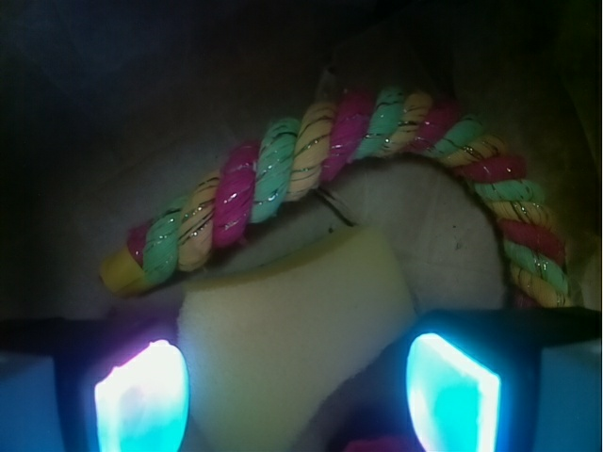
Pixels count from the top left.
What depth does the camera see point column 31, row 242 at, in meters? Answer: about 0.077 meters
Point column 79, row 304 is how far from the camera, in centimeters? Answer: about 7.9 centimeters
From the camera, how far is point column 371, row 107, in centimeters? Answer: about 7.4 centimeters
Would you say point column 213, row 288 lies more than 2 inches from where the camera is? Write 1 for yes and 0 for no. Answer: 1
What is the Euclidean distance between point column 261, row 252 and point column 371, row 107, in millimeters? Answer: about 48 millimeters
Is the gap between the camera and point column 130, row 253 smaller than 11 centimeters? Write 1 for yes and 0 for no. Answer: 1
